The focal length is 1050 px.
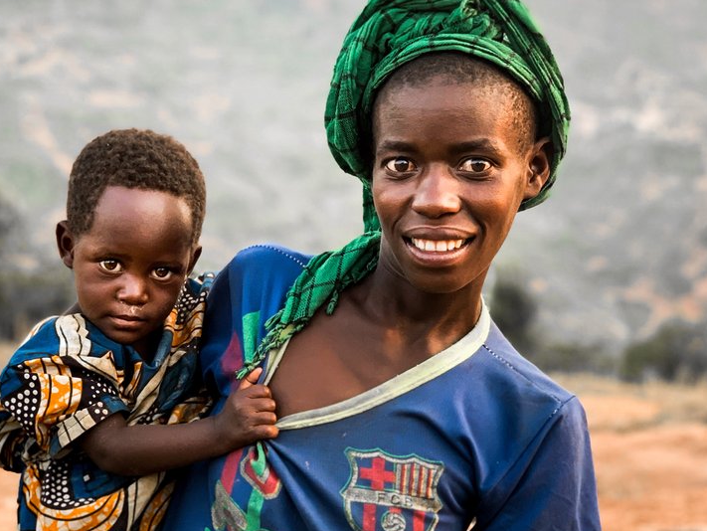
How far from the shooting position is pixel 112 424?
1.76 metres

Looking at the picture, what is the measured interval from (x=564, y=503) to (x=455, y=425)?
197 millimetres

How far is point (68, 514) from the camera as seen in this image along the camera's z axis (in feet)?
5.77

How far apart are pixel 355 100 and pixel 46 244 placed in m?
51.1

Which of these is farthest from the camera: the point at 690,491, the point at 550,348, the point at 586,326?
the point at 586,326

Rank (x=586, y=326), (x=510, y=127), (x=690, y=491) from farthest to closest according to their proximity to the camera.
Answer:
(x=586, y=326) > (x=690, y=491) > (x=510, y=127)

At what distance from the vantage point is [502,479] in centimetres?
159

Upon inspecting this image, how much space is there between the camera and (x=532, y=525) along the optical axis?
1.58 meters

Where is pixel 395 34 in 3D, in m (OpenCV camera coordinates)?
(0.07, -0.38, 1.70)

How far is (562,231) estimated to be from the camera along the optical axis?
254ft

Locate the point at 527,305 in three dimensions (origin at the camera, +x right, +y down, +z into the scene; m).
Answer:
(4.57, 1.06, 27.71)

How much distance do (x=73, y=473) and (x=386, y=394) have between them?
57 cm

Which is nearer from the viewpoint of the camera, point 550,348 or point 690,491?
point 690,491

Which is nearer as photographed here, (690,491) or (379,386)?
(379,386)

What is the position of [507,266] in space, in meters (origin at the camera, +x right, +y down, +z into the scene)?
(4.62, 0.04, 31.55)

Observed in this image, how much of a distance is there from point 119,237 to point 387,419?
1.87ft

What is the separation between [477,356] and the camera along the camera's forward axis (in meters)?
1.67

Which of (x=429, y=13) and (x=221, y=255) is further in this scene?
(x=221, y=255)

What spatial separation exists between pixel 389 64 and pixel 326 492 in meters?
0.67

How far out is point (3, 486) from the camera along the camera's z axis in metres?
9.17

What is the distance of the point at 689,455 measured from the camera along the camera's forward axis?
9.37 metres

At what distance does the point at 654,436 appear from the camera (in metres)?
10.4

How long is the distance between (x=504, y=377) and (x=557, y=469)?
0.16m
